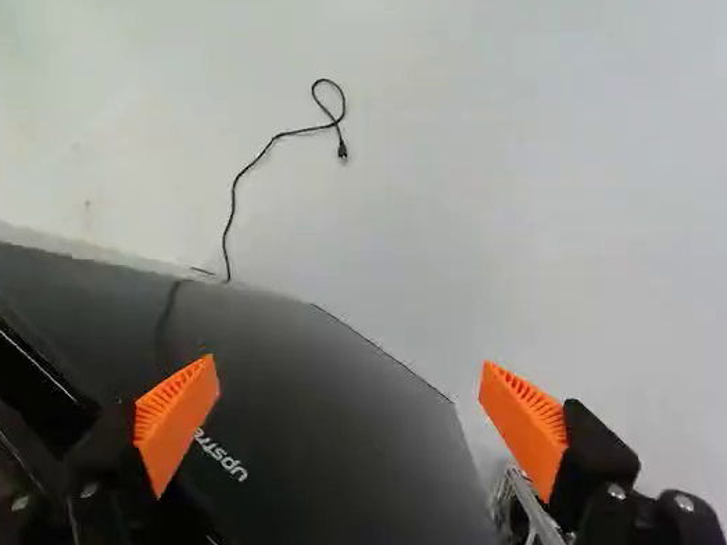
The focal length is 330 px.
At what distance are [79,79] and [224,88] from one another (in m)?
0.666

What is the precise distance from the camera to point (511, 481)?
69.2 cm

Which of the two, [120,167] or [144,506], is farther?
[120,167]

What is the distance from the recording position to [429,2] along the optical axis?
1070 millimetres

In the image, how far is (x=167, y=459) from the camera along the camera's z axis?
0.123m

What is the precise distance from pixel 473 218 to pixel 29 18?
2084 millimetres

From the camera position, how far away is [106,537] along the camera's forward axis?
8.2 cm

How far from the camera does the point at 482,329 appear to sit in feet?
2.871

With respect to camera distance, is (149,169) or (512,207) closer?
(512,207)

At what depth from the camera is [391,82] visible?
1.047 meters

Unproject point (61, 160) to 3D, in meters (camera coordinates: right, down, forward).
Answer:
(-1.152, -0.429, 1.246)

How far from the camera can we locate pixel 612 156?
89.9 centimetres

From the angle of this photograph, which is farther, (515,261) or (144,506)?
(515,261)

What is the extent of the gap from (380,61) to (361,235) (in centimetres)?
54.7

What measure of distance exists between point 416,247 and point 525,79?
21.87 inches

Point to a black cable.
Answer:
[235, 199]

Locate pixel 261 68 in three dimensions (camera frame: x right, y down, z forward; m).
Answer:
(-0.340, -0.678, 1.144)

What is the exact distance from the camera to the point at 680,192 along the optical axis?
2.804 ft
